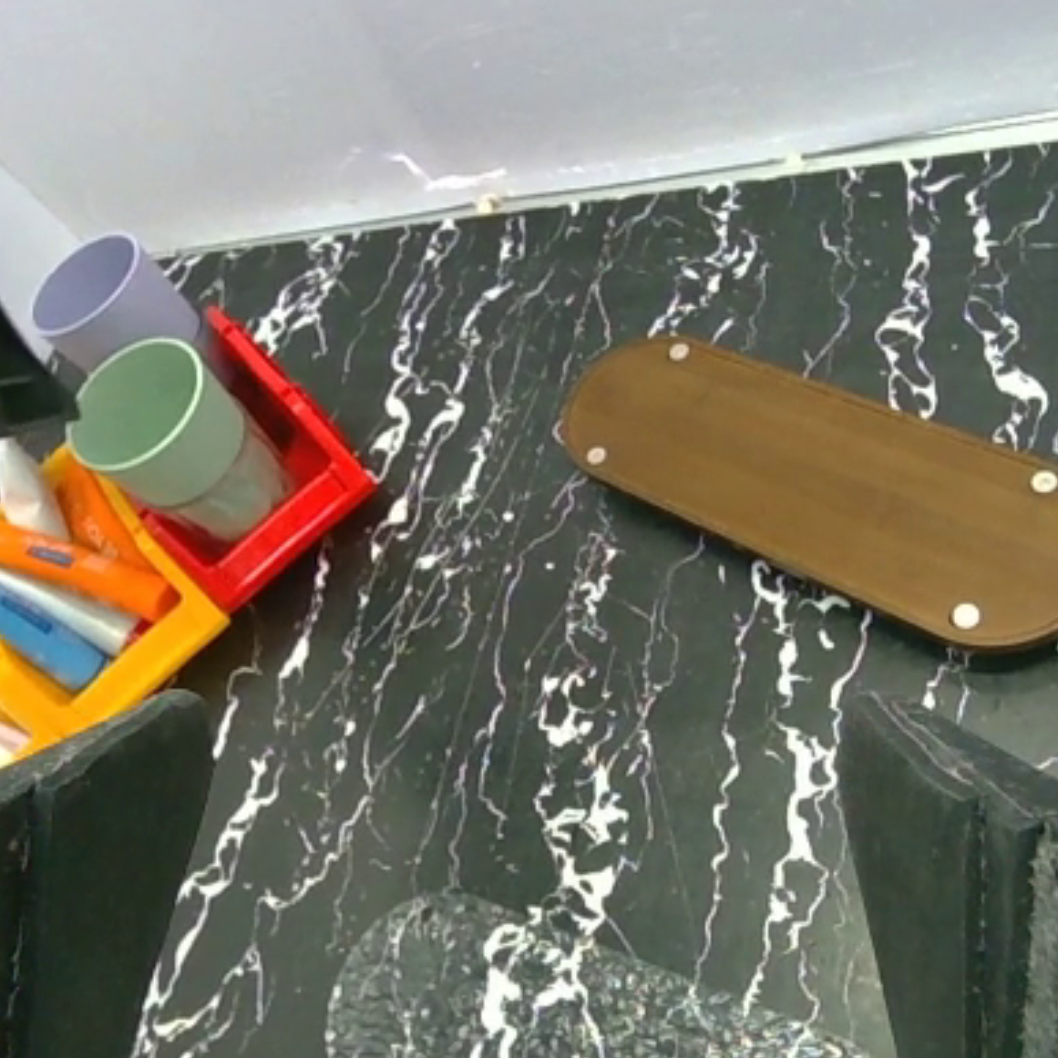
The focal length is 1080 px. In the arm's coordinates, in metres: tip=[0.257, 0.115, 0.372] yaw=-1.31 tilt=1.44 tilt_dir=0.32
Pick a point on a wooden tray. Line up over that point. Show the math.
Wooden tray: at (958, 537)
Going straight down, the gripper lands at: (904, 1055)
Offset right in the picture ≈ 0.063 m
Offset up in the picture ≈ 0.214 m
Picture right, in the arm's axes = (cos(yaw), sin(yaw)) = (cos(-1.31), sin(-1.31)) = (0.258, -0.966)
Picture up, in the arm's axes = (-sin(yaw), cos(yaw)) = (0.966, 0.258)
Move = offset right × picture right + offset up × picture up = 0.063 × (0.258, -0.966) + 0.214 × (0.966, 0.258) = (0.223, -0.006) m
Goal = tip + move = (0.257, 0.115) + (0.223, -0.006) = (0.480, 0.109) m
Distance to move = √(0.223² + (-0.006)²) = 0.223 m
Lined up before the move (within 0.02 m)? 0.223 ≥ 0.02, so no
